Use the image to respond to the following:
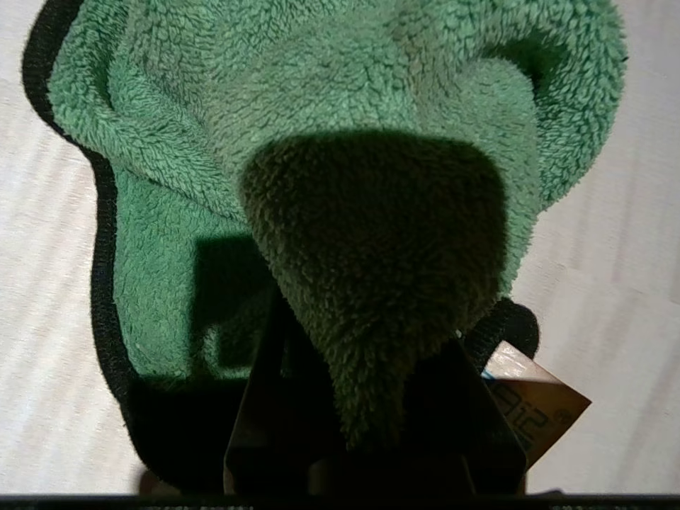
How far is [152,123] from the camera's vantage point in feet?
0.403

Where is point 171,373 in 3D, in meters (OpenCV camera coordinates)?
(-0.053, 0.037, 0.139)

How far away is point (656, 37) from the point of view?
201 mm

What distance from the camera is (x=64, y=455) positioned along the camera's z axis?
15.7cm

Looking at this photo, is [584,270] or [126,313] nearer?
[126,313]

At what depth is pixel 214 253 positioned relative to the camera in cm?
13.6

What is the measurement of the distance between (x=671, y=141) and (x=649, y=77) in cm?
2.9

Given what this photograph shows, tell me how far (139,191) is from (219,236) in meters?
0.030

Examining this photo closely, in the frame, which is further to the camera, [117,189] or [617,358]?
[617,358]

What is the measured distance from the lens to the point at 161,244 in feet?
0.452

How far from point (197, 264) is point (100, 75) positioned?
0.060m

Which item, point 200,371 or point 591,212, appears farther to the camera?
point 591,212

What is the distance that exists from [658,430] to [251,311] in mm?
184

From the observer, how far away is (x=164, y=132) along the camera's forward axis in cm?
12.2

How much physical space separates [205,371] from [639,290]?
179 millimetres

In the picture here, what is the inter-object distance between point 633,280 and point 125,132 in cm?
20.2

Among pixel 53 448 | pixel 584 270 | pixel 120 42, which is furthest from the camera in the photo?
pixel 584 270

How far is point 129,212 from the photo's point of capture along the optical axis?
13.9 centimetres

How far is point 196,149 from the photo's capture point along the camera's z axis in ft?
0.401

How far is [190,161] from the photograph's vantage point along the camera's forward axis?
0.122m

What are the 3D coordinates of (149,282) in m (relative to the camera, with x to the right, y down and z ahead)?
(-0.060, 0.009, 0.139)

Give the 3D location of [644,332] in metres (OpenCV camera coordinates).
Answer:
(0.128, 0.033, 0.198)

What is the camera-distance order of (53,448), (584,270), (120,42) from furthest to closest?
(584,270), (53,448), (120,42)
